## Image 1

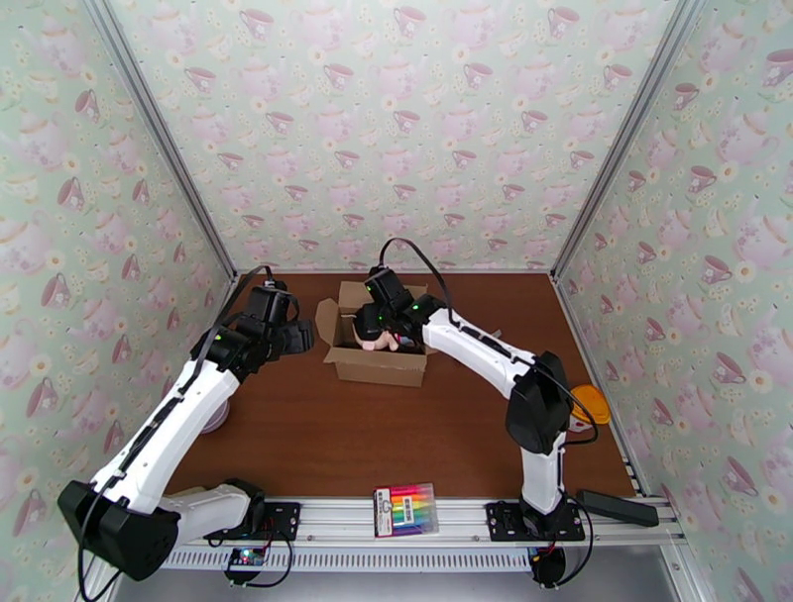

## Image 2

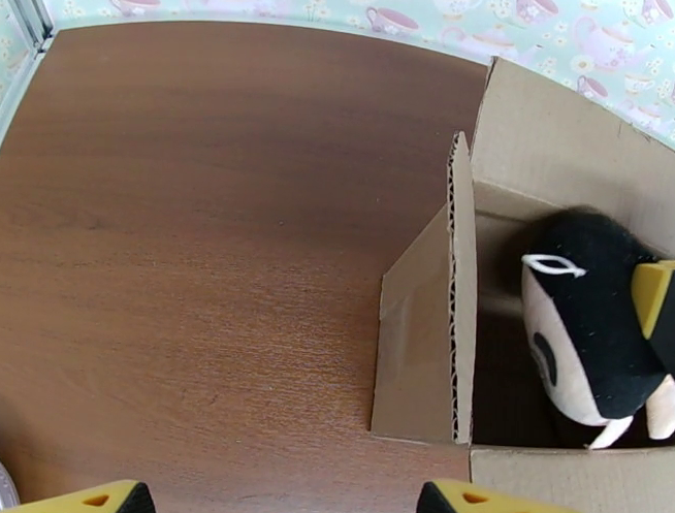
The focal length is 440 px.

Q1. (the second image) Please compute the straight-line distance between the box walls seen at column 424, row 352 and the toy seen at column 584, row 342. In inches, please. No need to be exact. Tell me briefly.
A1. Roughly 4 inches in a straight line.

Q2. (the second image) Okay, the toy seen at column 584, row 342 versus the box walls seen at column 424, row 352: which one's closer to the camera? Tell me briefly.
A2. The toy is nearer.

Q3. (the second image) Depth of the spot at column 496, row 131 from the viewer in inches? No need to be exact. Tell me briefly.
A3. I'd estimate 8 inches.

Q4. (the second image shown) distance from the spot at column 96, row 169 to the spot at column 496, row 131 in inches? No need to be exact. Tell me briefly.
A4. Roughly 13 inches in a straight line.

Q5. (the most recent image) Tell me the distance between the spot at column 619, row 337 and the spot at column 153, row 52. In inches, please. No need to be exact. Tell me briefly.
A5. They're about 19 inches apart.

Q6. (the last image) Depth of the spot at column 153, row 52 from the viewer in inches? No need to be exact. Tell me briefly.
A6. The spot at column 153, row 52 sits about 16 inches away.

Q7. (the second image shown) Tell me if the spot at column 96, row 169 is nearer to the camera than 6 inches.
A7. no

